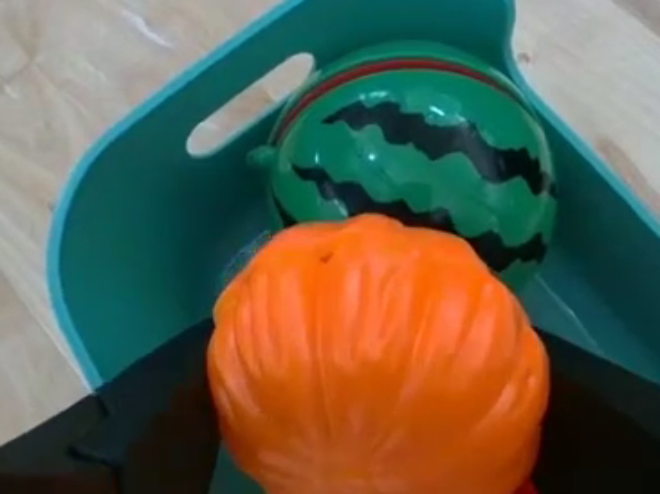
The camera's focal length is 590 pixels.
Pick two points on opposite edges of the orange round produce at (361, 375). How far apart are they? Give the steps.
Real size ≈ 4.6 cm
Edge pixels: (210, 375), (547, 375)
Apparent size = 547 - 210 = 337 px
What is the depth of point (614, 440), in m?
0.072
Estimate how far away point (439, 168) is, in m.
0.095
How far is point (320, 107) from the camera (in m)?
0.103
